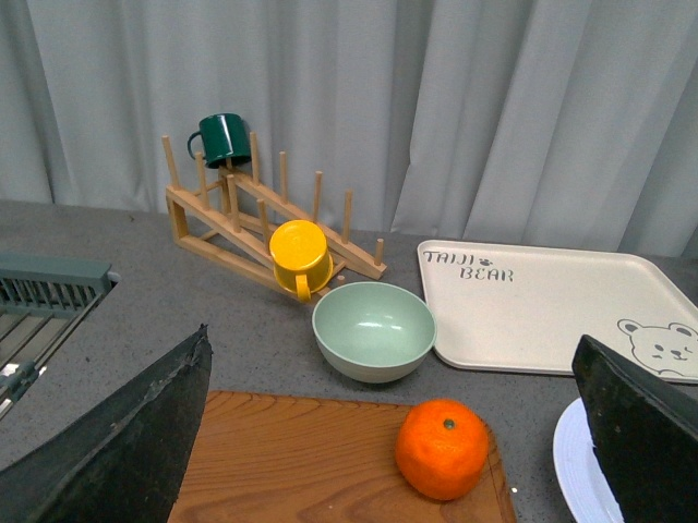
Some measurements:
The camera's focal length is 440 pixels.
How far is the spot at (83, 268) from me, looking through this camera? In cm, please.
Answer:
approximately 61.3 cm
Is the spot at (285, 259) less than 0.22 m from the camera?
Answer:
no
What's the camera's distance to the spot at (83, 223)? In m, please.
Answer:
approximately 0.728 m
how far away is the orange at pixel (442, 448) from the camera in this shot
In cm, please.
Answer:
approximately 32.9 cm
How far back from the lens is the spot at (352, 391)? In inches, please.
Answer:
approximately 18.2 in
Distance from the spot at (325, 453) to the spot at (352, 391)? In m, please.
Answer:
approximately 0.086 m
